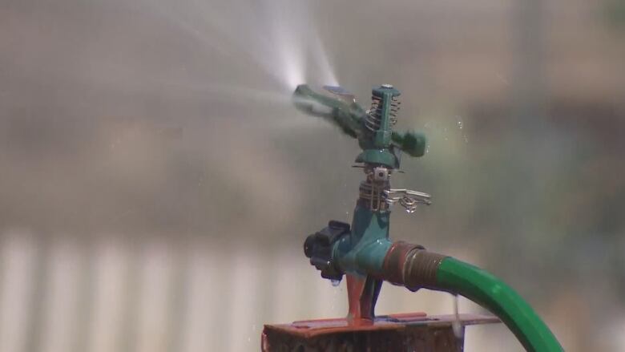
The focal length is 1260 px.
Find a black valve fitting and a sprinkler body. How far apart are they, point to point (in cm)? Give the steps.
Black valve fitting: at (325, 248), depth ~ 104.8 cm
Sprinkler body: at (374, 192), depth ~ 102.8 cm
Gap across the image ~ 6.1 cm
Depth gap = 104.8 - 102.8 = 2.0 cm
Total distance = sqrt(gap across the image**2 + depth gap**2) = sqrt(6.1**2 + 2.0**2) = 6.4 cm
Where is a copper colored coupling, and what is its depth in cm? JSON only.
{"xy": [411, 266], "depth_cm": 98.2}
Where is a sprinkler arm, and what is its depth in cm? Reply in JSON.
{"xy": [350, 116], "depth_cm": 103.8}
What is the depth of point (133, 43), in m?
1.233
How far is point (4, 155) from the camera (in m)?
1.215
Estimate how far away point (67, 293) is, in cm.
124.0
